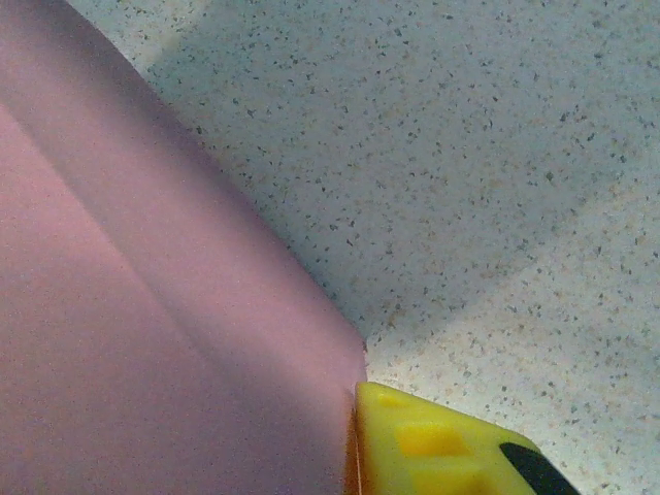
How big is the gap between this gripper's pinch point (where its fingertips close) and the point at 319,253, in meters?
0.124

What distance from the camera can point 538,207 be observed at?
19.8 cm

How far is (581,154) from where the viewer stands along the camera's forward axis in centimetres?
19.8

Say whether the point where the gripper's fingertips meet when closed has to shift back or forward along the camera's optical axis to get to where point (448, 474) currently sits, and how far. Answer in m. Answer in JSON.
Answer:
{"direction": "back", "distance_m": 0.035}

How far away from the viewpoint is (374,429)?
72 mm

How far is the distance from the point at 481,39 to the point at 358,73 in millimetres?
67

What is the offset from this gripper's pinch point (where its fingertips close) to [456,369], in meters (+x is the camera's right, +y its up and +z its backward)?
(0.059, -0.022, -0.102)

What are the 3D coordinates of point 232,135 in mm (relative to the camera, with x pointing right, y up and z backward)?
(-56, 66, -228)

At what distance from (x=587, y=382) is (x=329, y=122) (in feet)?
0.593

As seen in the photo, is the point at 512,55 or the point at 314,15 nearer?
the point at 512,55

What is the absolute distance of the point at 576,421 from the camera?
0.184 metres

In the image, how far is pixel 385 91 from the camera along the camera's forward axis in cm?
21.7

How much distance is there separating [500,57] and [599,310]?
0.137 meters

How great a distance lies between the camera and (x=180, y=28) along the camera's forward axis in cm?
24.2

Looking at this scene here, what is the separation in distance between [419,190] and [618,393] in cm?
13.2

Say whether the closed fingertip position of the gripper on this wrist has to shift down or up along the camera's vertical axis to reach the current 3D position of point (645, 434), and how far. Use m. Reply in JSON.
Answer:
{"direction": "down", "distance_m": 0.047}

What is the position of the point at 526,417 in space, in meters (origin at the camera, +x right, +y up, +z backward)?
(0.091, -0.077, -0.187)

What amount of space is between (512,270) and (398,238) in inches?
2.25

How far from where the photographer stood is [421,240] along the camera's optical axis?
205mm

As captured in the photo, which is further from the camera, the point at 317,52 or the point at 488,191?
the point at 317,52

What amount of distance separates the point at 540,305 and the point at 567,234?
3.7 cm

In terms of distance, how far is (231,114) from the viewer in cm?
22.9

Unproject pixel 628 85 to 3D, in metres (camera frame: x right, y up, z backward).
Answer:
(0.148, 0.083, -0.199)

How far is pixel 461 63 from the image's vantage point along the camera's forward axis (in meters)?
0.213
